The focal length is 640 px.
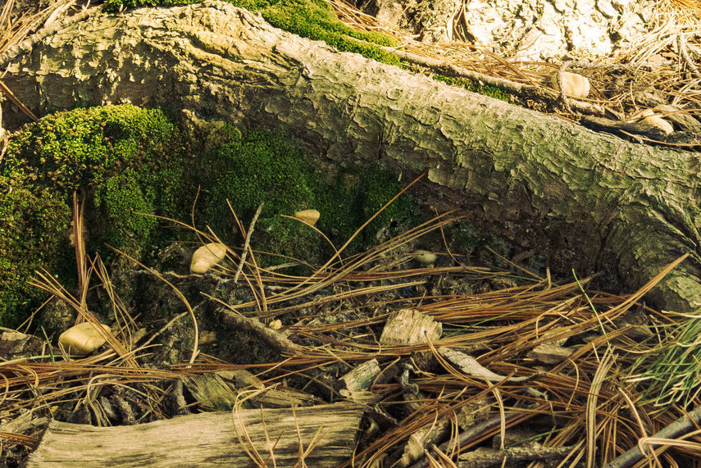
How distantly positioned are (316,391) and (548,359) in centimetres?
72

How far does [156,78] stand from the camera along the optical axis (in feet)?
8.32

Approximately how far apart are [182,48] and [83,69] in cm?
44

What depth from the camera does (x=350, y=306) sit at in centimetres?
234

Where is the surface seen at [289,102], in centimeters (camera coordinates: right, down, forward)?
(-24, -51, 246)

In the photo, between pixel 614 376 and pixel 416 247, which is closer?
pixel 614 376

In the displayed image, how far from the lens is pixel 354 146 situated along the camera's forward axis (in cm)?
247

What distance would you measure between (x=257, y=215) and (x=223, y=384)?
69 centimetres

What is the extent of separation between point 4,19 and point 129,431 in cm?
198

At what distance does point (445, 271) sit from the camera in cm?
246

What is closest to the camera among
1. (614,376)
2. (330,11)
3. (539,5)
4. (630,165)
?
(614,376)

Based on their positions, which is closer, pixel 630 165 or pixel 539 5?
pixel 630 165

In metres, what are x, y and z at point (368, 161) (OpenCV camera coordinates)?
(0.07, -0.28, 2.49)

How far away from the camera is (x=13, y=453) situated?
6.14ft

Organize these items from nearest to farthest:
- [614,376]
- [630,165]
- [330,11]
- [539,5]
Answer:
1. [614,376]
2. [630,165]
3. [330,11]
4. [539,5]

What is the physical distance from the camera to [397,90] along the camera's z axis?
8.13 ft

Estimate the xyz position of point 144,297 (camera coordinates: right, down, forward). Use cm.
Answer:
(-77, 24, 238)

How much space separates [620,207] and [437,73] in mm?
1017

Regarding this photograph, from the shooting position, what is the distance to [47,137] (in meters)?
2.48

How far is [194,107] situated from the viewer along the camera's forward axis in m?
2.51

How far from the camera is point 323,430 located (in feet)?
5.97

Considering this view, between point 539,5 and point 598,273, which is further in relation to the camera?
point 539,5

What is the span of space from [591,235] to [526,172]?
0.32 meters
